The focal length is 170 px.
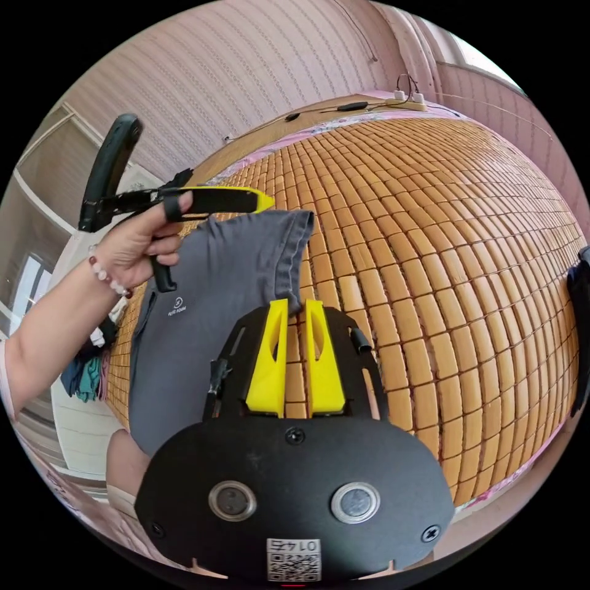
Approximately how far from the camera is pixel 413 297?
0.151 meters

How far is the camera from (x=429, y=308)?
5.52 inches

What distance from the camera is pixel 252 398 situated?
0.061m

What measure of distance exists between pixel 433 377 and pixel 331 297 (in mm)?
132

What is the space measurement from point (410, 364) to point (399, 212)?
0.646ft

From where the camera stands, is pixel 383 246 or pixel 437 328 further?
pixel 383 246

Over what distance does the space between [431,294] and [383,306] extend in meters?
0.053

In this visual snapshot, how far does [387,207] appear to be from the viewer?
20.6 cm

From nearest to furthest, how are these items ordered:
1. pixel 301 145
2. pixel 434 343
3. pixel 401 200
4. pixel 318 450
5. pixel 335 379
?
pixel 318 450 < pixel 335 379 < pixel 434 343 < pixel 401 200 < pixel 301 145

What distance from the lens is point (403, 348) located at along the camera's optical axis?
0.139m

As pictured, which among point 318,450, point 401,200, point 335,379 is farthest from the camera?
point 401,200

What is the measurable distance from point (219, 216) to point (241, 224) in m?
0.135

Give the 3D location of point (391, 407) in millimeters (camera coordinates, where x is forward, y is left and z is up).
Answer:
(124, -89, -95)

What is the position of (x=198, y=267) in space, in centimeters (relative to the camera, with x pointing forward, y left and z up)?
(35.2, 21.0, 7.6)

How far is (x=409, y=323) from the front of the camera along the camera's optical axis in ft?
0.475

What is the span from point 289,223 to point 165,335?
1.100ft

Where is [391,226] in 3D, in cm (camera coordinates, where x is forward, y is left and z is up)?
(19.2, -12.8, 9.7)

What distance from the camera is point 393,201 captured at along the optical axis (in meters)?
0.206

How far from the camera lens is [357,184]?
0.812 feet

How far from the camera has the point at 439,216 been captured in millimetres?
165

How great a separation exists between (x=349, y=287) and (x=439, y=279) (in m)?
0.102

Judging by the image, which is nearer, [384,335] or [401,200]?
[384,335]

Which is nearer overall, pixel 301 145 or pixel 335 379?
pixel 335 379
